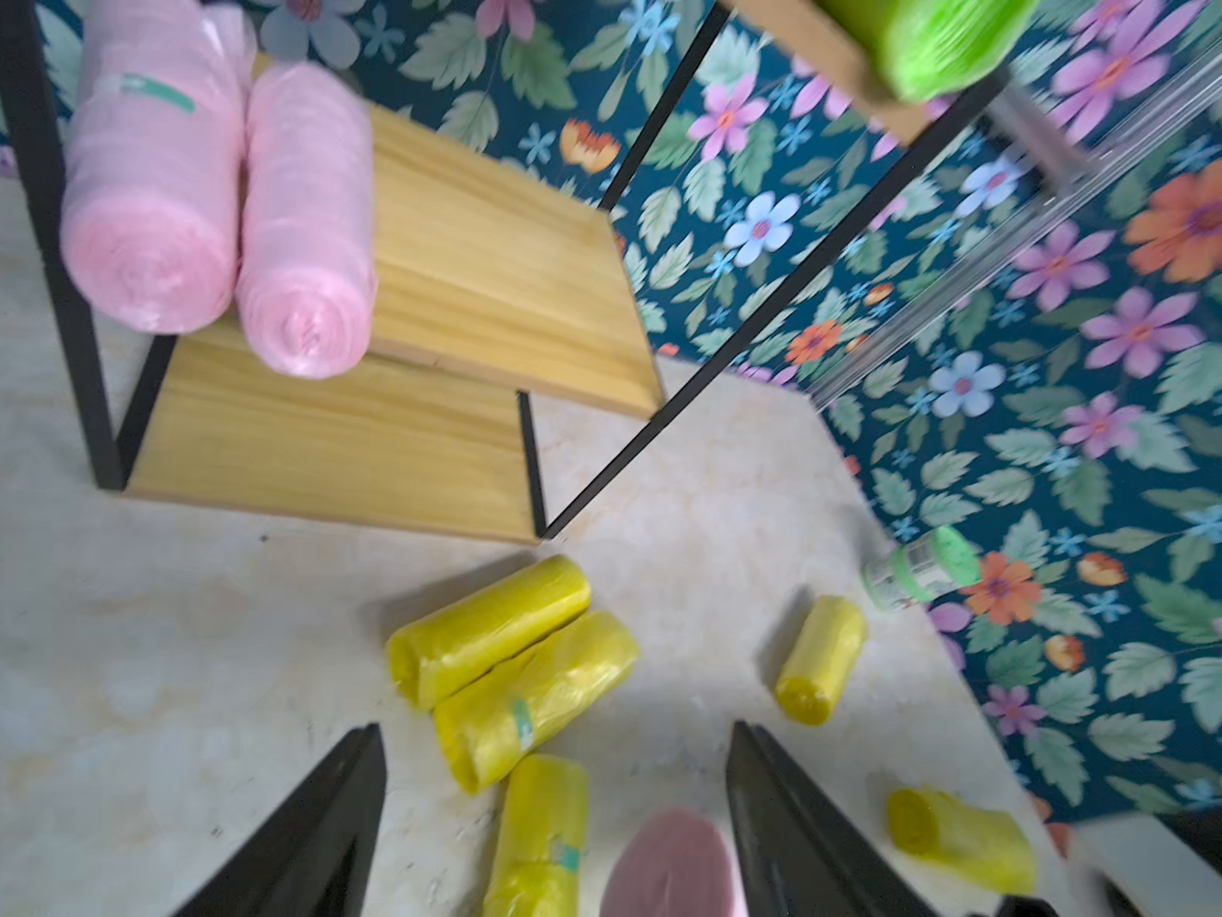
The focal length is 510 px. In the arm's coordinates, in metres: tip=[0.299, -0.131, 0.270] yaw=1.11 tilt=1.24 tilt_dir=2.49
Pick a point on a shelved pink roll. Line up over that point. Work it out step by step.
Shelved pink roll: pixel (308, 275)
Where the gripper would land: (327, 876)
Error right in the image ≈ -0.083 m
Error up in the image ≈ 0.133 m
Image right, in the arm's axes = (cos(yaw), sin(yaw)) = (cos(1.11), sin(1.11)) = (0.445, 0.896)
Image up, in the arm's axes = (-sin(yaw), cos(yaw)) = (-0.896, 0.445)
Move = error right × image right + error up × image up = -0.083 × (0.445, 0.896) + 0.133 × (-0.896, 0.445) = (-0.156, -0.015) m
Goal = tip + move = (0.299, -0.131) + (-0.156, -0.015) = (0.143, -0.146) m
Distance to move = √((-0.156)² + (-0.015)²) = 0.157 m
Already lined up (within 0.02 m)? 0.157 ≥ 0.02, so no
